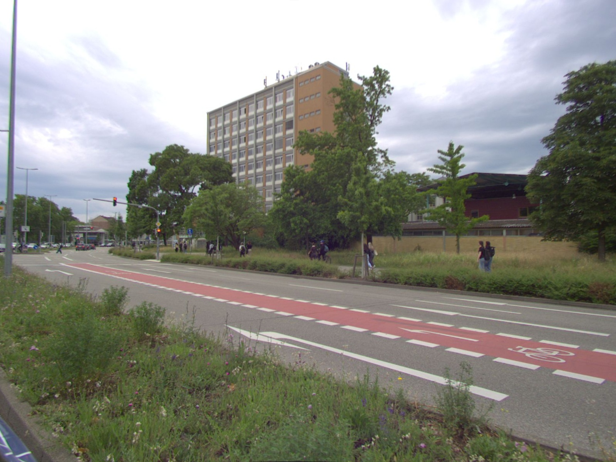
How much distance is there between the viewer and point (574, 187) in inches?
807

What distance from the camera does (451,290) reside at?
1425 centimetres

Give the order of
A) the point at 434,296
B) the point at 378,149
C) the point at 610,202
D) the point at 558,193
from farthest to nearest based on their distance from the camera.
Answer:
1. the point at 378,149
2. the point at 558,193
3. the point at 610,202
4. the point at 434,296

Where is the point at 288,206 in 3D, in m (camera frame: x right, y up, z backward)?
(-1.56, 1.84, -29.67)

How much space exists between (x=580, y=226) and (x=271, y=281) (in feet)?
56.7

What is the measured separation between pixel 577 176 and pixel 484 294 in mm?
11265

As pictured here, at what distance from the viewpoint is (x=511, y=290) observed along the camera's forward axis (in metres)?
13.0

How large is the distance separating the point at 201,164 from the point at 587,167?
61612 millimetres

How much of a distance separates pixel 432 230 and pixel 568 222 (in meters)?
16.7

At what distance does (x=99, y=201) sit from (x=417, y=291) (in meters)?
31.7

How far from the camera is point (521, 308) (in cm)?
1066

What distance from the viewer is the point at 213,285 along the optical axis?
15.3 metres

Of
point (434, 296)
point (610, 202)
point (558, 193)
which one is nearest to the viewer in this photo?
point (434, 296)

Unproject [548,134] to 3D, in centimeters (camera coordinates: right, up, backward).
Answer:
(1437, 558, -2339)

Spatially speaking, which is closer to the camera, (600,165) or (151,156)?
(600,165)

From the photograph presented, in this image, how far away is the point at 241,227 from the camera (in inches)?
1585

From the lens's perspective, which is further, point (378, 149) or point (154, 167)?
point (154, 167)

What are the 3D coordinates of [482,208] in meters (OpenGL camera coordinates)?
(25.64, 3.21, -57.49)

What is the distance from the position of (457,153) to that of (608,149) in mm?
8024

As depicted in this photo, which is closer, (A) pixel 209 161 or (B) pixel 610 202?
(B) pixel 610 202

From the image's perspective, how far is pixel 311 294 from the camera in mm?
12834

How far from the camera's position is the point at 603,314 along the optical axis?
9.84m

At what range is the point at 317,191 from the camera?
3267 centimetres
